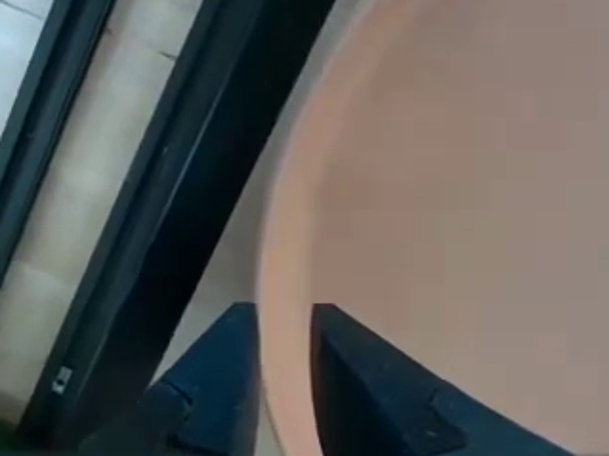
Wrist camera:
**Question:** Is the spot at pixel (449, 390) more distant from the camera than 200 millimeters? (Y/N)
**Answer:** N

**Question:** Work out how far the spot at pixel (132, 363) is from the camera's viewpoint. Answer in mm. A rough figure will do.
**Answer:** about 294 millimeters

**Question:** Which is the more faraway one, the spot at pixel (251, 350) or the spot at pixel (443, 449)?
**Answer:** the spot at pixel (251, 350)

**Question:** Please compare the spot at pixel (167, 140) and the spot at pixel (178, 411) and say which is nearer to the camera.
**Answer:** the spot at pixel (178, 411)

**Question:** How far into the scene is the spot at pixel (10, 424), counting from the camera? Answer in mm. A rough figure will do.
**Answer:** about 290 millimeters

